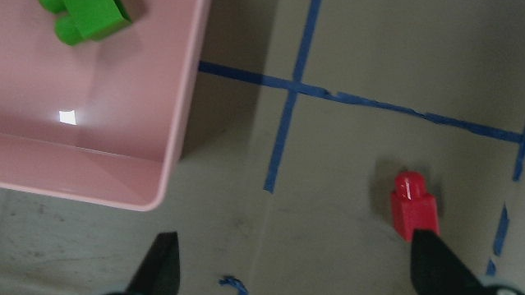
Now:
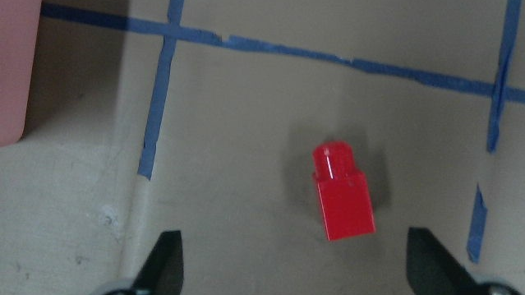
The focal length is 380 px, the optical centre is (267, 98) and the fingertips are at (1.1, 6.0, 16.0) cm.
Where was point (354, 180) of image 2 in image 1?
[426, 200]
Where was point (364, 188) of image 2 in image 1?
[433, 206]
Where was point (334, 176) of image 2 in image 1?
[411, 197]
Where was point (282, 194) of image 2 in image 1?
[367, 206]
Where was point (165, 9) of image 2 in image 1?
[291, 70]
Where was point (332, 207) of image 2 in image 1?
[410, 219]
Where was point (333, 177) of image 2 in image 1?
[410, 197]
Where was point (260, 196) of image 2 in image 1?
[352, 207]
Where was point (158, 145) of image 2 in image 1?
[279, 169]
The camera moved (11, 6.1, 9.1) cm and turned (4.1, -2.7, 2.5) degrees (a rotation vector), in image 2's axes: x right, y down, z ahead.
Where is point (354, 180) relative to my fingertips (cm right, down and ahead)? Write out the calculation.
Same point in image 1: (426, 200)
Lens distortion: small
With the camera's turn undone = (426, 200) rotated by (-4.1, 2.7, -2.5) degrees = (456, 225)
Disparity in x = 456 - 354 = 102 px
Pixels from centre = 456 - 267 = 189 px
Depth = (focal length * move right - pixels from centre * move ahead) / disparity = (380 * 11 - 189 * 9.1) / 102 = (4180 - 1719.9) / 102 = 2460.1 / 102 = 24.1 cm
Right of the camera = (x - centre x) * depth / focal length = (354 - 267) * 24.1 / 380 = 5.5 cm
Down from the camera = (y - centre y) * depth / focal length = (180 - 98) * 24.1 / 380 = 5.2 cm
From the fingertips = (right, down, depth) - fingertips = (5.5, 5.2, 24.1) - (1.1, 6.0, 16.0) = (4.4, -0.8, 8.1) cm
Would closing now pinch that exact spot? no
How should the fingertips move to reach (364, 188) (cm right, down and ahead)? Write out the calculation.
Same point in image 1: (433, 206)
Lens distortion: small
With the camera's turn undone = (433, 206) rotated by (-4.1, 2.7, -2.5) degrees = (464, 231)
Disparity in x = 464 - 364 = 100 px
Pixels from centre = 464 - 267 = 197 px
Depth = (focal length * move right - pixels from centre * move ahead) / disparity = (380 * 11 - 197 * 9.1) / 100 = (4180 - 1792.7) / 100 = 2387.3 / 100 = 23.9 cm
Right of the camera = (x - centre x) * depth / focal length = (364 - 267) * 23.9 / 380 = 6.1 cm
Down from the camera = (y - centre y) * depth / focal length = (188 - 98) * 23.9 / 380 = 5.7 cm
From the fingertips = (right, down, depth) - fingertips = (6.1, 5.7, 23.9) - (1.1, 6.0, 16.0) = (5.0, -0.3, 7.9) cm
Would closing now pinch that exact spot? no
